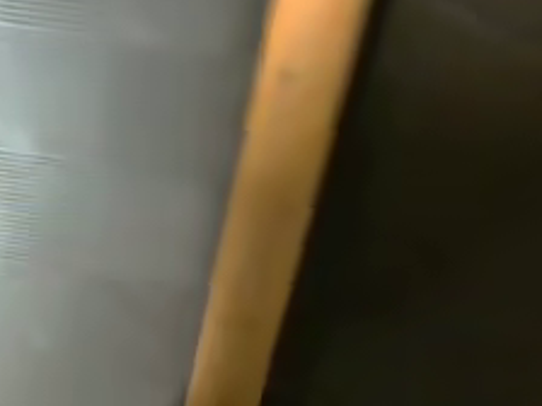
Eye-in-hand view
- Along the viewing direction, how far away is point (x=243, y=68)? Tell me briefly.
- Point (x=243, y=68) lies at roughly 0.072 m from the camera.
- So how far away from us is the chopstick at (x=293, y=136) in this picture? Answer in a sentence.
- The picture puts the chopstick at (x=293, y=136) at a depth of 0.073 m.
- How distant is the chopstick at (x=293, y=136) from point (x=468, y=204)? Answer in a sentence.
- A string stretched from point (x=468, y=204) to the chopstick at (x=293, y=136) would measure 0.020 m.
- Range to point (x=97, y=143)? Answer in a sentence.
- Seen from the camera, point (x=97, y=143) lies at a depth of 0.075 m.
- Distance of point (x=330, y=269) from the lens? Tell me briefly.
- Along the camera's viewing axis, point (x=330, y=269) is 0.083 m out.
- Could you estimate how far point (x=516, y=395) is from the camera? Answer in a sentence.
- The estimated depth of point (x=516, y=395) from the camera is 0.089 m.
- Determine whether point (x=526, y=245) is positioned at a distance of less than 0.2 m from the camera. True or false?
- True.
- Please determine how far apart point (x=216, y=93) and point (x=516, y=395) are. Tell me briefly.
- Straight-line distance, point (x=216, y=93) to point (x=516, y=395): 0.048 m.
